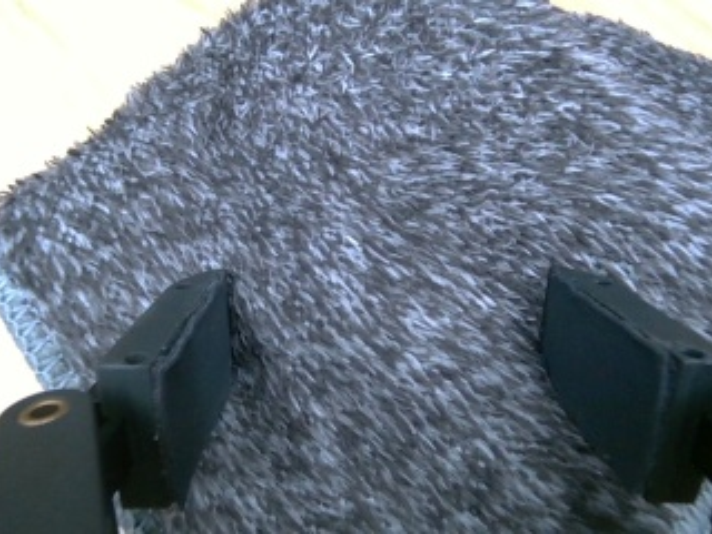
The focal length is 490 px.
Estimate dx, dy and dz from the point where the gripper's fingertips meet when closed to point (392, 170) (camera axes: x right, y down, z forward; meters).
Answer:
(0.003, -0.030, 0.006)

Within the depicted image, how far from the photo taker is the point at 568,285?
0.290 feet

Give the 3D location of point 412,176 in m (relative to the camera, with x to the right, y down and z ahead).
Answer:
(0.014, -0.022, 0.118)

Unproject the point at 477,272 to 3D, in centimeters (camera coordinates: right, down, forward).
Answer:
(2.6, 0.1, 10.3)

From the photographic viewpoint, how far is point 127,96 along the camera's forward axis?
0.436 feet

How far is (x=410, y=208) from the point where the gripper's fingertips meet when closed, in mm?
21

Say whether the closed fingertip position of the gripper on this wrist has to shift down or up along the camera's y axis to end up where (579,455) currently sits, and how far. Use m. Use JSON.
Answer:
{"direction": "down", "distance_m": 0.027}

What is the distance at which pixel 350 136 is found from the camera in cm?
12.4

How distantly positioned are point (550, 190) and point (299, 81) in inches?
2.90

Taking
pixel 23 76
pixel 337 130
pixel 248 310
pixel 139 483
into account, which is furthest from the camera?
pixel 23 76

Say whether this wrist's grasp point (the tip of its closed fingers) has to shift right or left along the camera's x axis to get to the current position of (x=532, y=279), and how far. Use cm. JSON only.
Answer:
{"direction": "right", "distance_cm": 3.2}

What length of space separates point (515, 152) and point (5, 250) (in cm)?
12.0

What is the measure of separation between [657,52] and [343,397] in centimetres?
14.1

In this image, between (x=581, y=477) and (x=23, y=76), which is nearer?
(x=581, y=477)

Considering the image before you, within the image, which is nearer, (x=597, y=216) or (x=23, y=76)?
(x=597, y=216)

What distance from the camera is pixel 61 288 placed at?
0.097 m

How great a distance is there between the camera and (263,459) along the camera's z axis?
8.7 centimetres

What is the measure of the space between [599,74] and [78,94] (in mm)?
153

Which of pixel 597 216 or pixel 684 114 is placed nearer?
pixel 597 216

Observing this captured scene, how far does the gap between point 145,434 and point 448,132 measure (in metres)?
0.102

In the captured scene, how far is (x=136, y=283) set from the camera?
0.322 feet

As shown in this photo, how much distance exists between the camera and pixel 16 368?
0.303ft

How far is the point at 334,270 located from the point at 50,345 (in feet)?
0.188

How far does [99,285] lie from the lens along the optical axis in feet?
0.320

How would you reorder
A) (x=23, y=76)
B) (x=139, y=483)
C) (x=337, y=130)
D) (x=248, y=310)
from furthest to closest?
(x=23, y=76)
(x=337, y=130)
(x=248, y=310)
(x=139, y=483)

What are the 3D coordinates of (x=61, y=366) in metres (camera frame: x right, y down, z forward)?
(-0.056, 0.019, 0.090)

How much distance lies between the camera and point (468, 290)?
0.327ft
